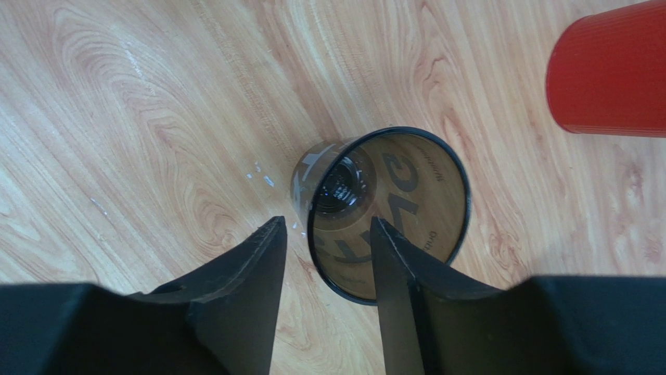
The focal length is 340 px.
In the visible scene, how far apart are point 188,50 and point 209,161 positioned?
67 mm

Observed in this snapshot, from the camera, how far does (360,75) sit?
0.782 feet

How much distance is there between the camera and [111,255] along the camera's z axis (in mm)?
207

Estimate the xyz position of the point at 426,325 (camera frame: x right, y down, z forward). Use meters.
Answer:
(0.019, 0.026, 0.063)

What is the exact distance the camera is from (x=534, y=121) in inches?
11.90

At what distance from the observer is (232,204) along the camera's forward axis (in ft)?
0.742

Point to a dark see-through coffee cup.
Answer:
(422,187)

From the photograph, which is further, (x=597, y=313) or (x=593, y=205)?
(x=593, y=205)

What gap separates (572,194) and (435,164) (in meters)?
0.253

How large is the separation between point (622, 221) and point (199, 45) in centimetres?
46.5

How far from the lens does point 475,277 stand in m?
0.316

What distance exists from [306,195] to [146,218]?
0.369 ft

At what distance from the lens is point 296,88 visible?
225 mm

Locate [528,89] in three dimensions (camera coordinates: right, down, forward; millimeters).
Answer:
(176, -85, 293)

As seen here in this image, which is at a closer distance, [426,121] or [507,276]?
[426,121]

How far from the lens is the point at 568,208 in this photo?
13.47 inches

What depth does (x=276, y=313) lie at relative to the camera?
124 millimetres

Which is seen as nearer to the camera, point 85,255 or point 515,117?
point 85,255
